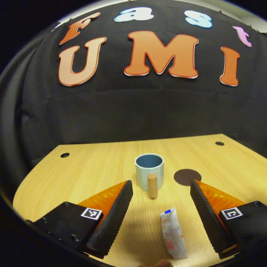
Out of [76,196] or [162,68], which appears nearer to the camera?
[76,196]

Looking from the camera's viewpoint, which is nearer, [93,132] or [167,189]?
[167,189]

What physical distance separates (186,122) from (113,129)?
42.7 cm

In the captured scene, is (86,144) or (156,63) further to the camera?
(86,144)

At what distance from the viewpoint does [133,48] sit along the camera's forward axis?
46.9 centimetres

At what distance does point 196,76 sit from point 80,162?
0.75m

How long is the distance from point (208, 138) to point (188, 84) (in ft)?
1.26

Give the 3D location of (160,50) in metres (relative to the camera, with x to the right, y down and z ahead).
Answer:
(0.105, -0.496, 0.466)

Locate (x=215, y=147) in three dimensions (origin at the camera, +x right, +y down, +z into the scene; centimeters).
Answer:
(40.0, 7.7, 48.2)

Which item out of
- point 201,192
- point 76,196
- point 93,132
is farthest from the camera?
point 93,132

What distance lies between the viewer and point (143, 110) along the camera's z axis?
62.3cm

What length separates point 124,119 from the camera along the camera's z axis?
25.45 inches

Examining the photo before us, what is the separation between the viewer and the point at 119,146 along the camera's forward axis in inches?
23.66

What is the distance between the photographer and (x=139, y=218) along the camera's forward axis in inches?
7.66

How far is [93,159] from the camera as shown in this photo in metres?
0.47

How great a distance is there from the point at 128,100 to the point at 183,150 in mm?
392

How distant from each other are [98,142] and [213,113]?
74.1cm

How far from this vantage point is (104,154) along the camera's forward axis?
1.699 feet

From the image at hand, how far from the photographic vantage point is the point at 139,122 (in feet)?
2.14

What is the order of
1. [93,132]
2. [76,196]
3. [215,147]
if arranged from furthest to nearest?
[93,132] > [215,147] > [76,196]

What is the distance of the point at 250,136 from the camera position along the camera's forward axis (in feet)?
1.66

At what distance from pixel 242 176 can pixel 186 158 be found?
22.7cm

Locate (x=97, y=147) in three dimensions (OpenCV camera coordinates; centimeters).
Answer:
(-19.0, 8.0, 60.1)
